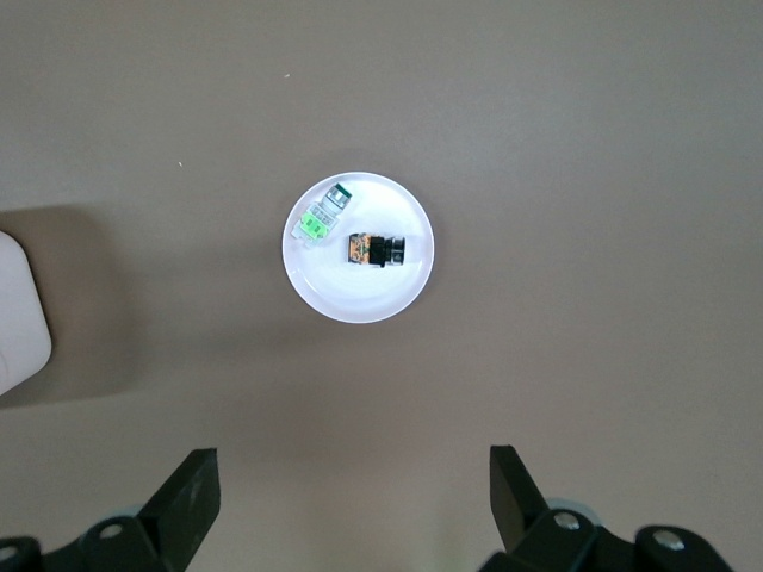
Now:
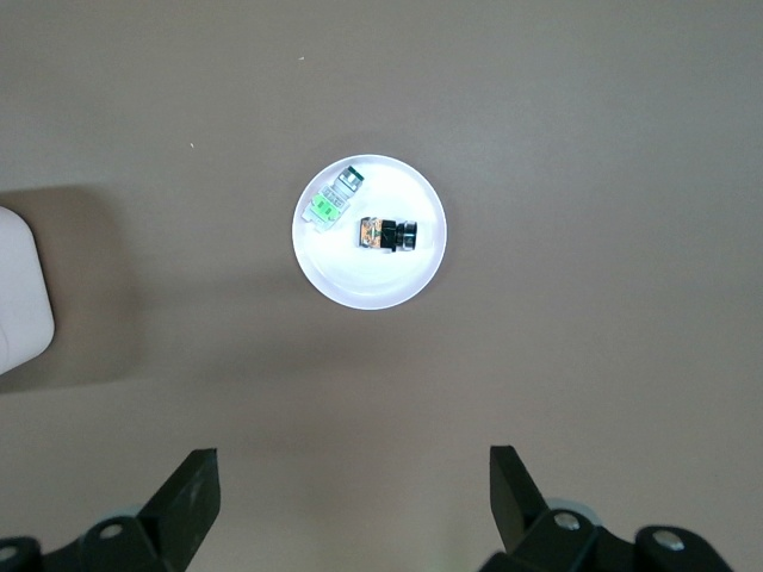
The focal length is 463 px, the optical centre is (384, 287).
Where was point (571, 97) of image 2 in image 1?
[557, 110]
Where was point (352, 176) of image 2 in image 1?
[339, 194]
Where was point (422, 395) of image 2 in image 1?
[413, 403]
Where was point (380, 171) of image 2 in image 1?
[368, 187]
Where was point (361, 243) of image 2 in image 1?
[350, 259]
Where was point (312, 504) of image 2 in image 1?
[309, 508]
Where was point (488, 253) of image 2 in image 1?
[475, 266]
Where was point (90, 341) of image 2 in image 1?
[87, 357]
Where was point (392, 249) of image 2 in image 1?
[381, 265]
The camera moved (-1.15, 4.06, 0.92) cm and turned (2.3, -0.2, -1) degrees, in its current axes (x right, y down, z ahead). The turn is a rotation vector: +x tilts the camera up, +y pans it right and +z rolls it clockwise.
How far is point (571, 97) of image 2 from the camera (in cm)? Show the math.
In image 1: (557, 110)
Lens distortion: small
Corrected for the turn = (557, 110) rotated by (-2.3, 0.2, 1) degrees = (559, 134)
Shift in y = 134 - 97 = 37 px
Pixels from centre = 134 - 287 = -153 px
Depth = (focal length * move down - pixels from centre * move ahead) / shift = (463 * 4.06 - (-153) * 0.92) / 37 = (1879.78 - (-140.76)) / 37 = 2020.54 / 37 = 54.6 cm
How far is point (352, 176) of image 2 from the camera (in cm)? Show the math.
In image 1: (339, 194)
Lens distortion: small
Corrected for the turn = (339, 194) rotated by (-2.3, 0.2, 1) degrees = (342, 212)
Shift in y = 212 - 176 = 36 px
Pixels from centre = 212 - 287 = -75 px
Depth = (focal length * move down - pixels from centre * move ahead) / shift = (463 * 4.06 - (-75) * 0.92) / 36 = (1879.78 - (-69)) / 36 = 1948.78 / 36 = 54.1 cm
